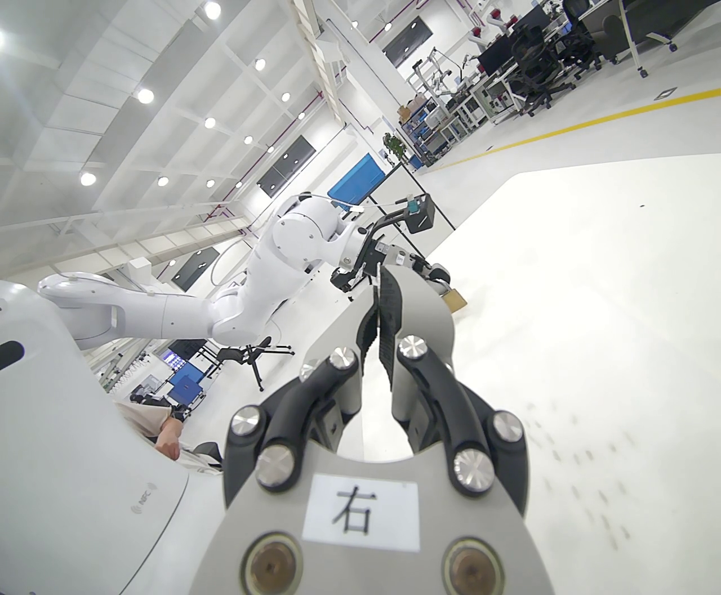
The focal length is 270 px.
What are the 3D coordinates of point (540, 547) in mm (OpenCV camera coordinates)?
(130, 188, 174)

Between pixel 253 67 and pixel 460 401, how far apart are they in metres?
5.74

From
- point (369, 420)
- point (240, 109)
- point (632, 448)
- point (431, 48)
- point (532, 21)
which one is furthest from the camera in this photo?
point (431, 48)

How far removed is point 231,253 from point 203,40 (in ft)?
11.65

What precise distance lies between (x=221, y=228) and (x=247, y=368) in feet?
11.47

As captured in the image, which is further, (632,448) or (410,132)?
(410,132)

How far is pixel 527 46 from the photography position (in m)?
3.31

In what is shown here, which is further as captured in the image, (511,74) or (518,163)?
(511,74)

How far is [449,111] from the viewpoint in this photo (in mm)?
5088

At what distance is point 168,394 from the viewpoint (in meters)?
4.30

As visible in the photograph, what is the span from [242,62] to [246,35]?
0.42 m

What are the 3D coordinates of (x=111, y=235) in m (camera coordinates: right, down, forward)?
(-4.493, -0.885, 4.706)

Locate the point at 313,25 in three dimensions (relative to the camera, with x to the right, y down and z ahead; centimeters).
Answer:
(-64.6, -377.5, 374.6)

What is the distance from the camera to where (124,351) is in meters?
4.94

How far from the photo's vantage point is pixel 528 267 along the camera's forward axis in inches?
15.71

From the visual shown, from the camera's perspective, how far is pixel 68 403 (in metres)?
0.30

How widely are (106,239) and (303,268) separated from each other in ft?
20.37

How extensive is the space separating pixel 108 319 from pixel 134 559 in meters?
0.34

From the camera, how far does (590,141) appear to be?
204.6cm

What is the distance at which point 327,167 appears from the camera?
5886 millimetres

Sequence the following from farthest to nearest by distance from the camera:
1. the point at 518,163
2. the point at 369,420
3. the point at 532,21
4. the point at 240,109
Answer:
the point at 240,109
the point at 532,21
the point at 518,163
the point at 369,420

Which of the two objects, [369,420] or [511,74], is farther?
[511,74]

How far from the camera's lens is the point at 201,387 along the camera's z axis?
14.848 feet
